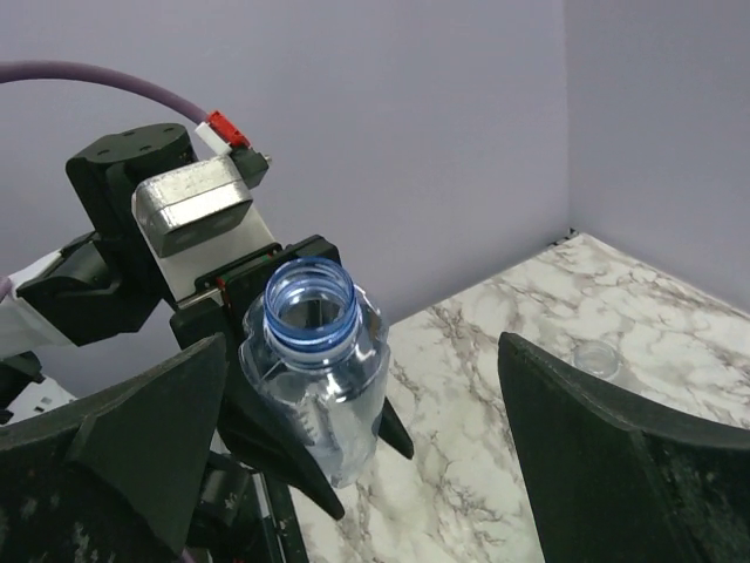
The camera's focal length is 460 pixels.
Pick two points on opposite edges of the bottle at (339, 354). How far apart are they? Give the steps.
True size ≈ 5.1 cm
Endpoints: (273, 409), (383, 320)
Apparent size = √((383 - 273)² + (409 - 320)²) = 141 px
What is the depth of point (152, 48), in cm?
54.9
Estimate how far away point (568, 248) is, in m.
0.910
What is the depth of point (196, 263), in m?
0.224
